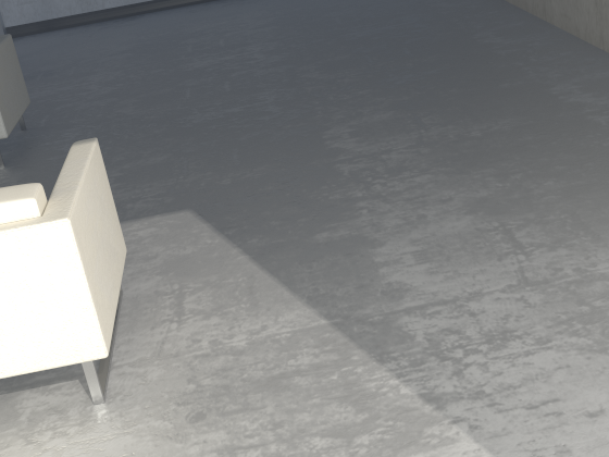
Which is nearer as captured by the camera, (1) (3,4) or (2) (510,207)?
(2) (510,207)

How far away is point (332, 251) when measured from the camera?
358cm

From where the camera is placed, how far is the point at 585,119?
177 inches

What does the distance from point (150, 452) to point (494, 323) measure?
3.54ft

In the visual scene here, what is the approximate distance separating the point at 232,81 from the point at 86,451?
4.10 meters

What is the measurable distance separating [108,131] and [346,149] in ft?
5.74

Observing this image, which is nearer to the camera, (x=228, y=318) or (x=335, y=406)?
(x=335, y=406)

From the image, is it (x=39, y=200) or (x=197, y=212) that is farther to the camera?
(x=197, y=212)

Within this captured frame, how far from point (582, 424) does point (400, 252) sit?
1224 millimetres

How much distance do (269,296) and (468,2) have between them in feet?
15.9

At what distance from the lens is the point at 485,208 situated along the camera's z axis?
3.72m

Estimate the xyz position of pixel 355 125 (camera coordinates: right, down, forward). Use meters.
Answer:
(0.26, -0.53, 5.01)

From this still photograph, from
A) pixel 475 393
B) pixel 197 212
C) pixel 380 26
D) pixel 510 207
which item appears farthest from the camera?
pixel 380 26

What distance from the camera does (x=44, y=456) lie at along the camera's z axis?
2.64 metres

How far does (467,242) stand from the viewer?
346 centimetres

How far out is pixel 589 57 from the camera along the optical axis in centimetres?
547

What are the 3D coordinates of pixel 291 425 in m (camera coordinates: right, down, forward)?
(-0.03, 0.53, 2.57)

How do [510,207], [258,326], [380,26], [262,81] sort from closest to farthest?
[258,326], [510,207], [262,81], [380,26]

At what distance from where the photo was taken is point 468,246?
3.43 metres

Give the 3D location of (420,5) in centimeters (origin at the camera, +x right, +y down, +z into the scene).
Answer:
(92, -177, 772)

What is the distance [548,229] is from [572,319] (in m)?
0.67

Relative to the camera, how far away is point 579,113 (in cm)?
458

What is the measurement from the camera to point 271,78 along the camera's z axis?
6274 millimetres
